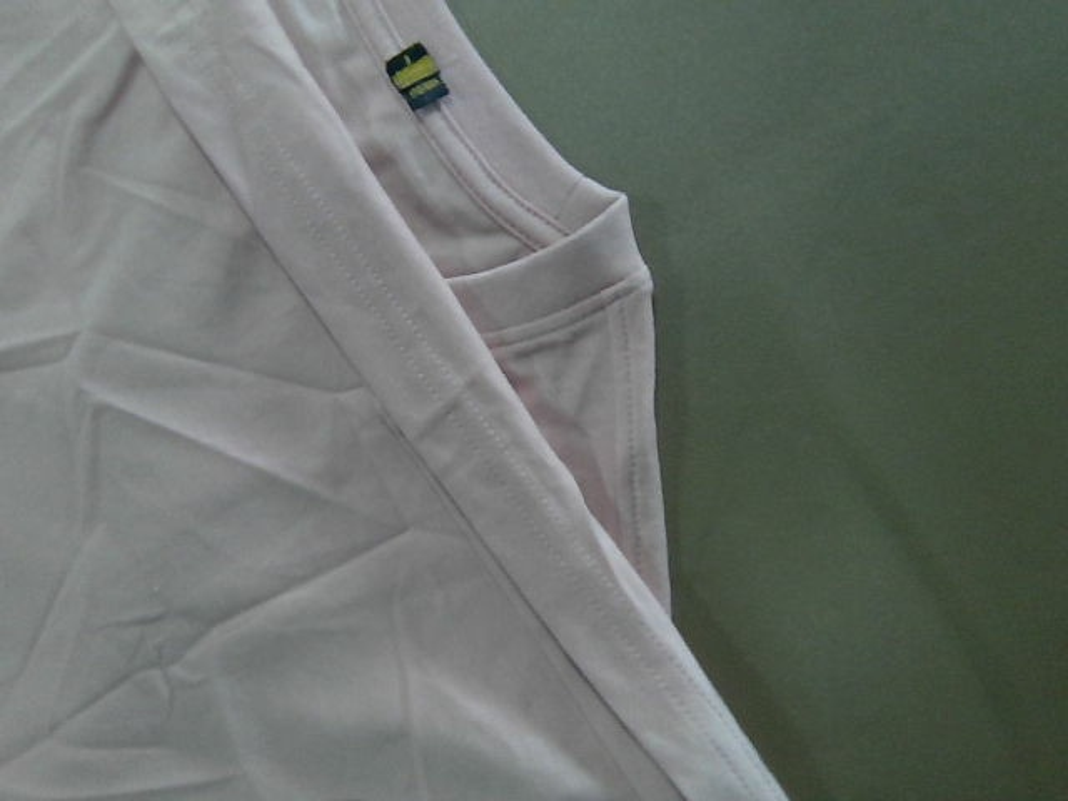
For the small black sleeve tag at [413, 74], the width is 12 millimeters.
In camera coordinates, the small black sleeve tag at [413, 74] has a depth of 207 millimeters.
